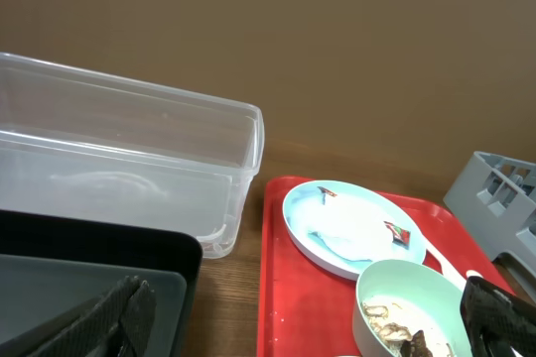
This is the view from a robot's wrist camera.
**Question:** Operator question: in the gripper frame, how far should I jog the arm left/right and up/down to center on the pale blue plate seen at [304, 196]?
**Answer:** Left: 0.007 m; down: 0.144 m

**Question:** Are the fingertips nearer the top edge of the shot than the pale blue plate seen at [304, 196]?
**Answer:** No

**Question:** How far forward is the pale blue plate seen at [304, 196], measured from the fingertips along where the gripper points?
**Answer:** About 0.317 m

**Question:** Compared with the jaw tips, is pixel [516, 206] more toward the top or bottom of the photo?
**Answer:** Top

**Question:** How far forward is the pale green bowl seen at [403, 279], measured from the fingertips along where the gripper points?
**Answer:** About 0.176 m

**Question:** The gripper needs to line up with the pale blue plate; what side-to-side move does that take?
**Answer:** Left: 0.007 m

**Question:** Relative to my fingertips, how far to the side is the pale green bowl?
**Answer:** Right: 0.095 m

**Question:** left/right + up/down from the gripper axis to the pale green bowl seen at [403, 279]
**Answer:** Right: 0.095 m; down: 0.160 m

